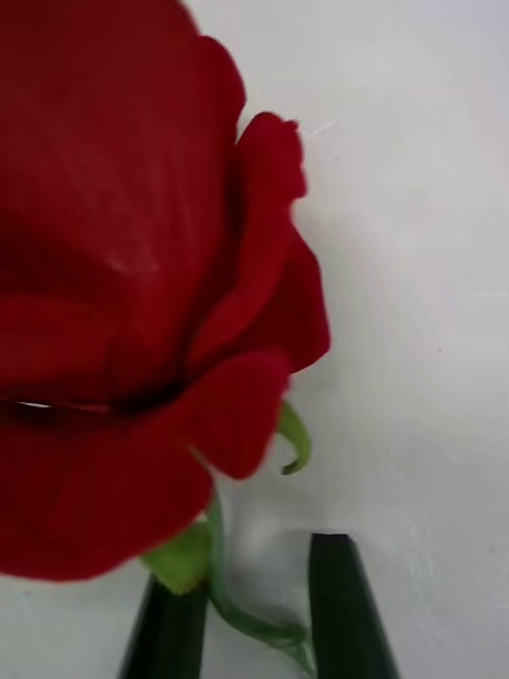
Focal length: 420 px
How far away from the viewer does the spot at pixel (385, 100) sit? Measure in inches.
About 3.8 in.

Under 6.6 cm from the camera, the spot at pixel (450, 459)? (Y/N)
N

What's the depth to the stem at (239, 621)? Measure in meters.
The camera is 0.102 m from the stem at (239, 621).

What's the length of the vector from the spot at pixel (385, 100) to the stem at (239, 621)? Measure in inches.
My estimate is 5.2 in.

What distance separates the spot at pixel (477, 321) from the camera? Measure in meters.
I'd estimate 0.101 m.

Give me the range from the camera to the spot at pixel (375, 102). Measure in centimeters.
Looks like 9.8 cm.

